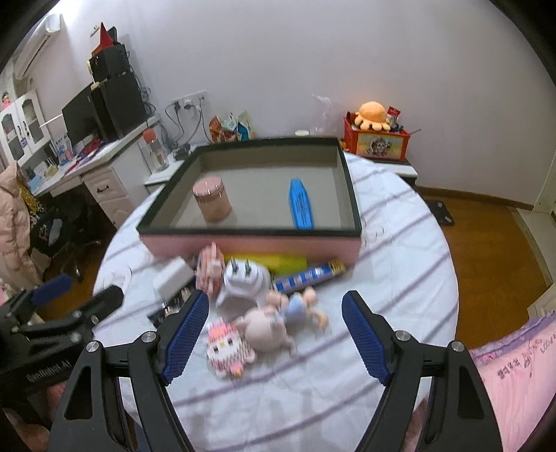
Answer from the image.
Estimate the camera's range to the yellow tube. Use inches. A rough figure will do. 9
Check whether the distance from the camera to the spot at [411, 110] exceeds 86 inches. (Y/N) N
From where this photo was taken, how far away is the blue-and-gold stick (inches)? A rough figure will do. 9
